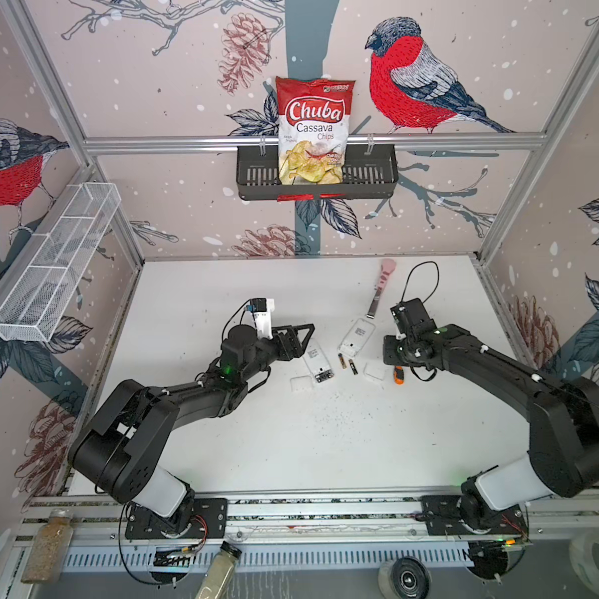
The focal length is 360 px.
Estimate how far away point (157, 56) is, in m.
0.822
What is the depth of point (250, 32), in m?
0.796
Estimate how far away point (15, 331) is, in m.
0.686
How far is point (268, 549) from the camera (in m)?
0.714
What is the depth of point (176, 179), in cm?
106.2
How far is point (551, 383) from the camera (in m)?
0.484
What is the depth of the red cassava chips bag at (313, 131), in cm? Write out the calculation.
Edges: (277, 131), (349, 131)
True span ≈ 17.1 cm
Span in pixels = 349 - 277 = 72 px
Depth = focal length * true span / span in pixels = 360 * 17.1 / 72 = 85.5 cm
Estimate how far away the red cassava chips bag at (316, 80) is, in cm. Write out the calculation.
Edges: (275, 77), (357, 83)
True span ≈ 19.1 cm
Span in pixels = sqrt((357 - 275)^2 + (83 - 77)^2) = 82 px
Depth = focal length * true span / span in pixels = 360 * 19.1 / 82 = 83.9 cm
